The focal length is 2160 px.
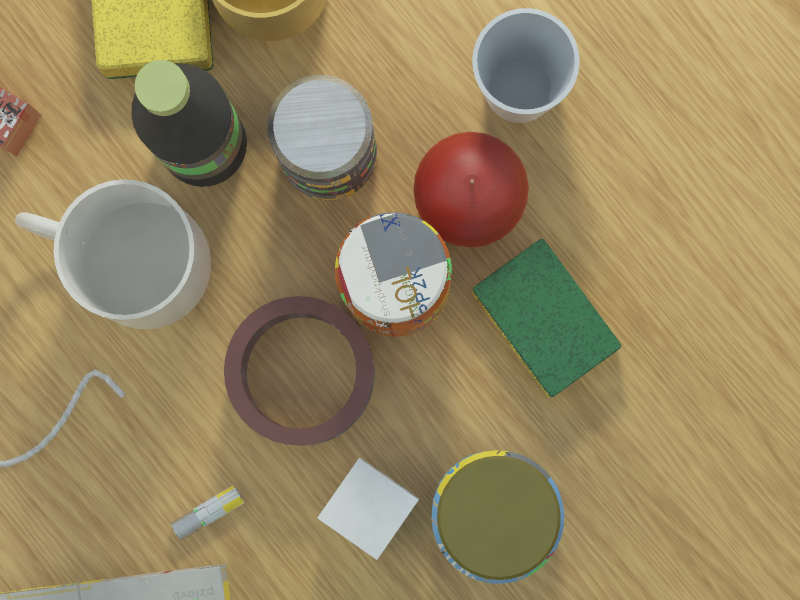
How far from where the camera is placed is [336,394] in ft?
4.807

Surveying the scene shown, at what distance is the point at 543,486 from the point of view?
1325 mm

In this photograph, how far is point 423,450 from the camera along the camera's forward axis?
146.2 cm

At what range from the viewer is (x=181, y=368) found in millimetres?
1468

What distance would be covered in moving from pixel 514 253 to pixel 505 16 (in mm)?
175

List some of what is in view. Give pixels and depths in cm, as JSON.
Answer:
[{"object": "cup", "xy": [525, 63], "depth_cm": 147.5}, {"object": "battery", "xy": [207, 512], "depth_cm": 144.7}]

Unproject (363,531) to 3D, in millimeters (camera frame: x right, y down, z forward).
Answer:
(-24, 151, 1411)

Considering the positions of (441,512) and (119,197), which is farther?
(119,197)

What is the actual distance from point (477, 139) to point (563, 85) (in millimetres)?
66

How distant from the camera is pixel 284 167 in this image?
1.375 metres

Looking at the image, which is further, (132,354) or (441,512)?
(132,354)

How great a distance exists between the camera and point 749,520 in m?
1.455

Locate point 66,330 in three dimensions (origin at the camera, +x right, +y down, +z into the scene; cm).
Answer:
(-22.7, 2.1, 147.1)

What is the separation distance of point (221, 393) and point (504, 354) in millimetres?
194

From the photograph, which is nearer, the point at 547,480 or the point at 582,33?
the point at 547,480

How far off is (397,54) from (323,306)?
0.620 feet

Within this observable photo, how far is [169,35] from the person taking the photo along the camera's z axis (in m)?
1.444

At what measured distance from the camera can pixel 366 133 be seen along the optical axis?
4.448 ft
